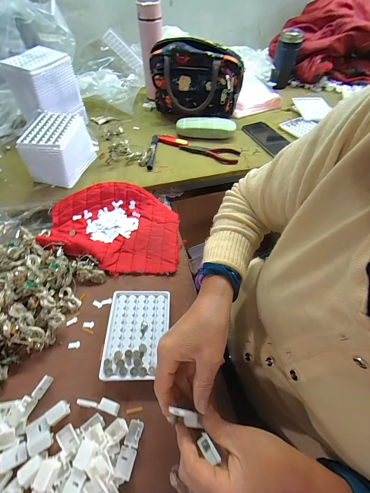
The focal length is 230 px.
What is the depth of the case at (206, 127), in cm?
62.1
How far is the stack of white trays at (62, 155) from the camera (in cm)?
51.4
